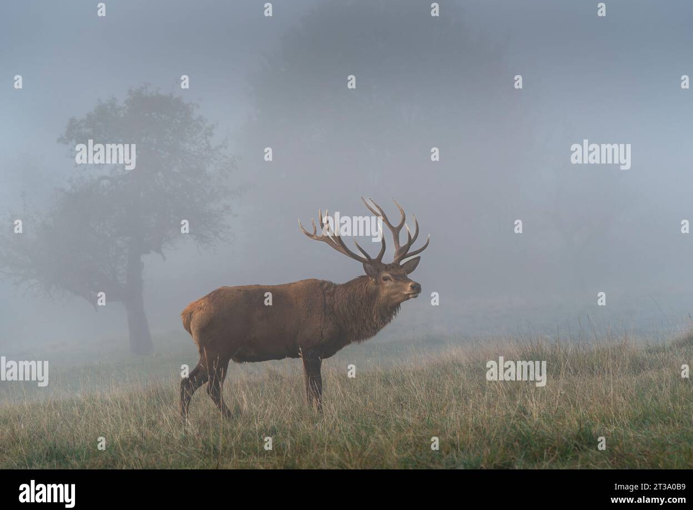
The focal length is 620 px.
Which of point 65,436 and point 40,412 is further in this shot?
point 40,412

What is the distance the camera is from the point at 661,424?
721cm

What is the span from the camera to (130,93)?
25658 mm

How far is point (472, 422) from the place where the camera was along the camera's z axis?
7.03 meters

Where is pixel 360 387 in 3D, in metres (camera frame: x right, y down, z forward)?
(0.24, 2.23, 10.49)

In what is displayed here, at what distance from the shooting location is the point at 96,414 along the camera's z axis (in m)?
9.54

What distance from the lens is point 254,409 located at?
832 centimetres

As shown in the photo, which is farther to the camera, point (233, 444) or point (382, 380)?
point (382, 380)

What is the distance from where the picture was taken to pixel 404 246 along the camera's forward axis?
30.0ft

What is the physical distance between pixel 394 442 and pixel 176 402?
4.85 metres

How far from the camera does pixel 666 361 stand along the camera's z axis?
11311 millimetres

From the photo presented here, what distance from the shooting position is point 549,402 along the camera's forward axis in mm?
8176

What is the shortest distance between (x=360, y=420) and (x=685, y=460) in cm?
357

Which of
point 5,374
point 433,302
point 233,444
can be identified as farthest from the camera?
point 5,374

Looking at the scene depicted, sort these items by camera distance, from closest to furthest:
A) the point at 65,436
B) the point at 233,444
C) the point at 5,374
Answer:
the point at 233,444 → the point at 65,436 → the point at 5,374

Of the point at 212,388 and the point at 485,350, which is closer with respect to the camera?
the point at 212,388

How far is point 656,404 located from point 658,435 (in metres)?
1.42

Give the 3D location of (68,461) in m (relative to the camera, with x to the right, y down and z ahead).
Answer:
(-3.26, 2.41, 7.31)

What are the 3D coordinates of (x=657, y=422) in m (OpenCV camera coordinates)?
(3.67, 1.97, 7.30)

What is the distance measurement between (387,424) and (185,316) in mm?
3354

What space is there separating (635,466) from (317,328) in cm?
435

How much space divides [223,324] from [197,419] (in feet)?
4.29

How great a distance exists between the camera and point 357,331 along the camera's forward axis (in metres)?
8.96
